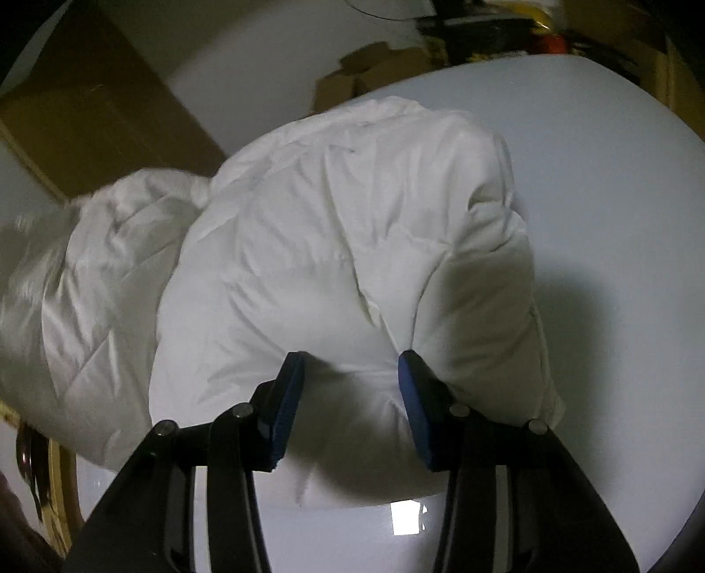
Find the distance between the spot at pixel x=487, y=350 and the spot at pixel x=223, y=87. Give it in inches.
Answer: 74.8in
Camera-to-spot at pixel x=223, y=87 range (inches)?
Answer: 46.3in
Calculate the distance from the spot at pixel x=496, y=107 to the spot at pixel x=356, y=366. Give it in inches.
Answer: 11.5in
